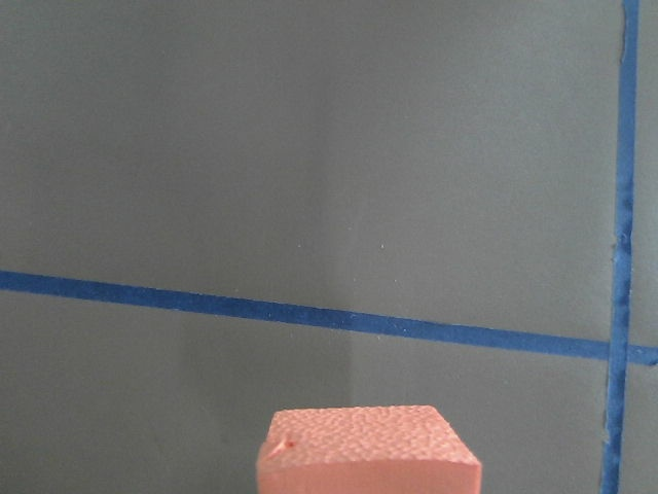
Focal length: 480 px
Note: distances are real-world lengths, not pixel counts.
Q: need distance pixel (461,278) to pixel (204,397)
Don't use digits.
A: Fourteen centimetres
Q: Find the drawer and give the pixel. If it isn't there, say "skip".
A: skip
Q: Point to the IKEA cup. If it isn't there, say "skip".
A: skip
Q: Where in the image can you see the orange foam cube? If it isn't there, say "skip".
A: (365,453)
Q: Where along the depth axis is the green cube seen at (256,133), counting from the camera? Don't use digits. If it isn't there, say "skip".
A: skip
